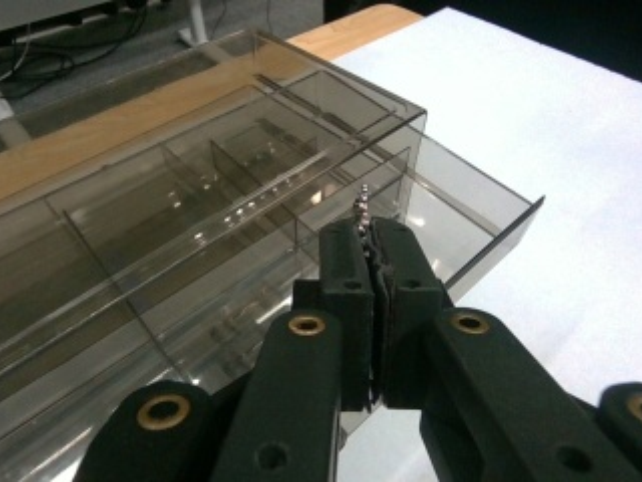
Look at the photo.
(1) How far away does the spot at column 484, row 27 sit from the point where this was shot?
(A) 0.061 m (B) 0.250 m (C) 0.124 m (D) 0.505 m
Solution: (D) 0.505 m
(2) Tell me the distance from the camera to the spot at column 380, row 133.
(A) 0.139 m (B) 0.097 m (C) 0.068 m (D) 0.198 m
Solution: (D) 0.198 m
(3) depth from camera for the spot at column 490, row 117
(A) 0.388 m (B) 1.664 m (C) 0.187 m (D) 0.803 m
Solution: (A) 0.388 m
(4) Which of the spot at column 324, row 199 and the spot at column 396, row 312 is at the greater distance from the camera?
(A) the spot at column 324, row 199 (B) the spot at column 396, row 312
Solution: (A) the spot at column 324, row 199
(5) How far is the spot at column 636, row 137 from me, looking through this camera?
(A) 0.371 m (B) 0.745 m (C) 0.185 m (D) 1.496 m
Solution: (A) 0.371 m
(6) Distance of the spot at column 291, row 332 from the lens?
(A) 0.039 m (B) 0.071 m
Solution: (B) 0.071 m
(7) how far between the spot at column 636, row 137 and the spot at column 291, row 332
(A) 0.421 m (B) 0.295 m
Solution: (A) 0.421 m
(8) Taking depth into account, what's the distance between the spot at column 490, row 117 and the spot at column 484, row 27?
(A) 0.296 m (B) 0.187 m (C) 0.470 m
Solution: (B) 0.187 m
